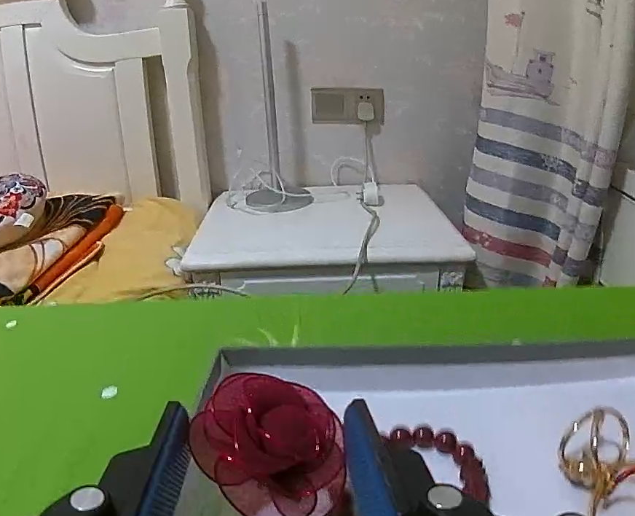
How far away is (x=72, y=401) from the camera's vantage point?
0.778ft

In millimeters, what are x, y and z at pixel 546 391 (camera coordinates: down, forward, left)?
(77, 240, -142)

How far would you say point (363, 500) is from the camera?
91mm

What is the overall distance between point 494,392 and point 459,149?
3.163ft

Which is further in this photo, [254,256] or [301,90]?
[301,90]

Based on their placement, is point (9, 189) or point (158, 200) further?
point (158, 200)

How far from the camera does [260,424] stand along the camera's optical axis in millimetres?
114

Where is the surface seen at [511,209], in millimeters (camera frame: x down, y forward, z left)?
(-98, 800, -371)

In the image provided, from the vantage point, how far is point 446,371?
9.56 inches

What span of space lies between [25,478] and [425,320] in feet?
0.916

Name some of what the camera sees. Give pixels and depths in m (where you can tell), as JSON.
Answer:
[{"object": "striped curtain", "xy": [539, 174], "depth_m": 0.766}, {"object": "white nightstand", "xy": [328, 240], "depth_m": 0.813}, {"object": "grey tray", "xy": [444, 353], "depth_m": 0.241}, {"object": "dark red bead bracelet", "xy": [444, 444]}]

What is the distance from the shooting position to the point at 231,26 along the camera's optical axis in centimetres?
95.0

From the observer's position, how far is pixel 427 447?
0.682ft

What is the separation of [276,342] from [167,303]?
10.6 centimetres

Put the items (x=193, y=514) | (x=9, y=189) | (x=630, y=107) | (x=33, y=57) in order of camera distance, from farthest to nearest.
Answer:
(x=33, y=57) → (x=9, y=189) → (x=630, y=107) → (x=193, y=514)

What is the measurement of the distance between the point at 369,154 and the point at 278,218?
0.330 m

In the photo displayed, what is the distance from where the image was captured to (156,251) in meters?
0.829

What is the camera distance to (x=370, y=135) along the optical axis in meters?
1.080
